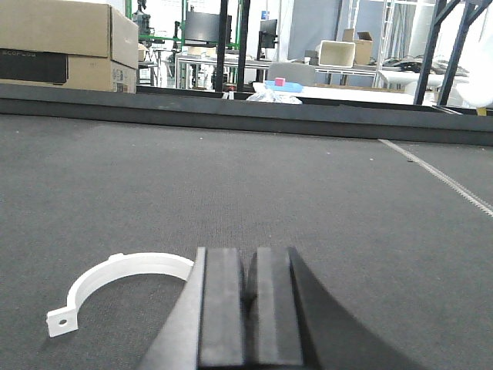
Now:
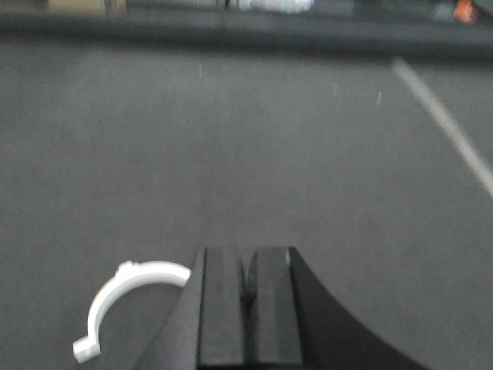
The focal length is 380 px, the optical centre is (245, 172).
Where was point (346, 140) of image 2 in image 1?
[343, 182]
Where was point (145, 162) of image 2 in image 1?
[144, 191]
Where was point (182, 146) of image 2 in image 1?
[181, 181]
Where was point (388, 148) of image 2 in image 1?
[386, 188]
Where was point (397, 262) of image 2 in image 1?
[410, 268]
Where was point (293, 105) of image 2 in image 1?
[290, 160]
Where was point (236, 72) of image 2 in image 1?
[234, 140]
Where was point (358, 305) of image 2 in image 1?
[374, 301]
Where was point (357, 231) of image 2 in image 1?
[364, 244]
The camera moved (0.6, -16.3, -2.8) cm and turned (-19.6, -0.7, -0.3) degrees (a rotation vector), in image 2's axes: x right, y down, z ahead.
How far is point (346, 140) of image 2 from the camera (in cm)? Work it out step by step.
In image 1: (343, 182)
Lens distortion: small
Without the rotation = (343, 182) rotated by (19.6, 0.7, 0.3) degrees = (353, 48)
Shift in y = 48 - 140 = -92 px
Pixels from centre = 48 - 172 = -124 px
Depth = (focal length * move down - pixels from centre * move ahead) / shift = (380 * (-16.3) - (-124) * (-2.8)) / (-92) = (-6194 - 347.2) / (-92) = -6541.2 / (-92) = 71.1 cm
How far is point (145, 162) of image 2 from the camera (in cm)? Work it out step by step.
In image 1: (144, 191)
Lens distortion: small
Without the rotation = (144, 191) rotated by (19.6, 0.7, 0.3) degrees = (145, 57)
Shift in y = 57 - 162 = -105 px
Pixels from centre = 57 - 172 = -115 px
Depth = (focal length * move down - pixels from centre * move ahead) / shift = (380 * (-16.3) - (-115) * (-2.8)) / (-105) = (-6194 - 322) / (-105) = -6516 / (-105) = 62.1 cm
